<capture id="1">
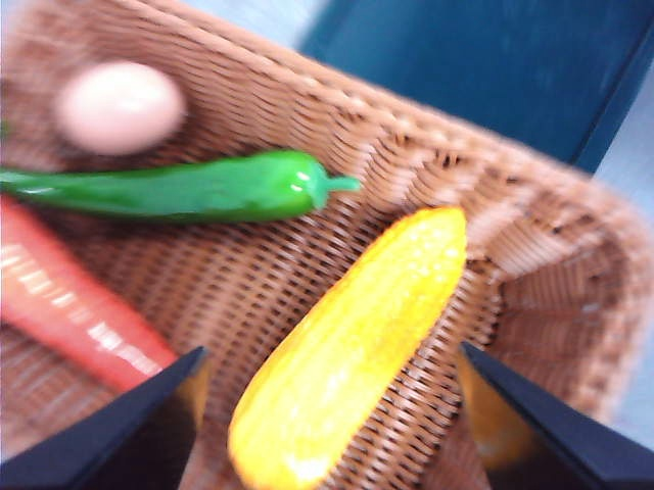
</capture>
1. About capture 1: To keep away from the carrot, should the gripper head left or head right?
right
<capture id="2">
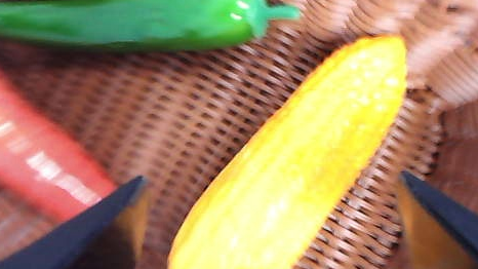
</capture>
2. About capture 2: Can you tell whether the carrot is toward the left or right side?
left
